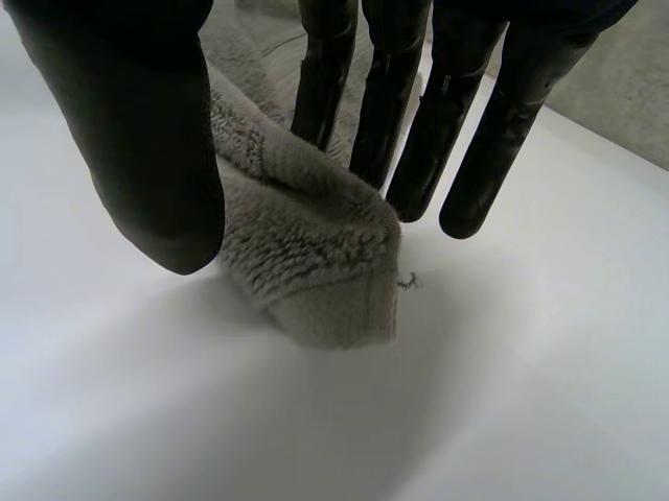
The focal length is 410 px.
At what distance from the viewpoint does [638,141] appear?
1.797 ft

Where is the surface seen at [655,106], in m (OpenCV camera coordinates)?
(0.419, -0.181, 0.526)

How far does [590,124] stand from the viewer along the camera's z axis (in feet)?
1.91

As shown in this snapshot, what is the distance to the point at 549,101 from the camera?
614mm

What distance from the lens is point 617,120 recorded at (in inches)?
22.00

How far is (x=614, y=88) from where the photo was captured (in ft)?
1.81

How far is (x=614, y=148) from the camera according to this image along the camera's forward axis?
52.5 cm

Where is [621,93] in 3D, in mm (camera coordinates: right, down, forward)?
(391, -207, 549)

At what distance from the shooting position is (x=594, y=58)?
561mm

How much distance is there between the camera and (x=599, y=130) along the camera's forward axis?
0.58 metres

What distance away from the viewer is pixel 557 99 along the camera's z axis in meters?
0.60
